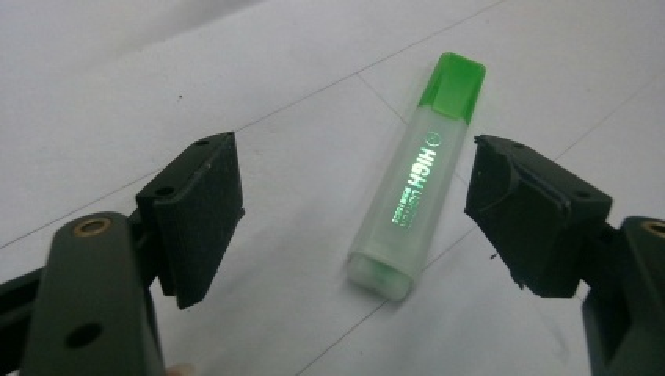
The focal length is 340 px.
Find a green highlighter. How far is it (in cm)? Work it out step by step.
Pixel: (416, 180)
Edge pixels: (390, 166), (449, 185)
Span in pixels = √((449 - 390)² + (185 - 166)²) = 62 px
Real span ≈ 2.5 cm
Distance = focal length · real span / span in pixels = 340 · 2.5 / 62 = 13.7 cm
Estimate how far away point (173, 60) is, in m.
0.165
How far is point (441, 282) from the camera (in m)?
0.126
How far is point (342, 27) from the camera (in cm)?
18.8
